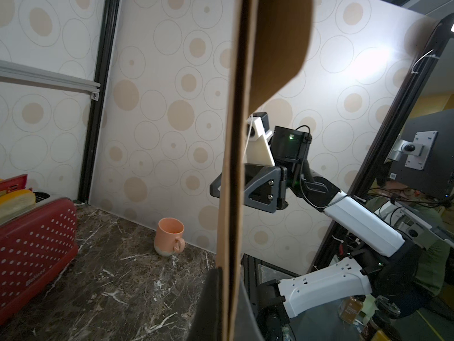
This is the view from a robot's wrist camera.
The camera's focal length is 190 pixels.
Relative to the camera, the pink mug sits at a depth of 635 millimetres.
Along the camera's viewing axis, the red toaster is 341 millimetres out.
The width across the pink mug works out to 95 millimetres.
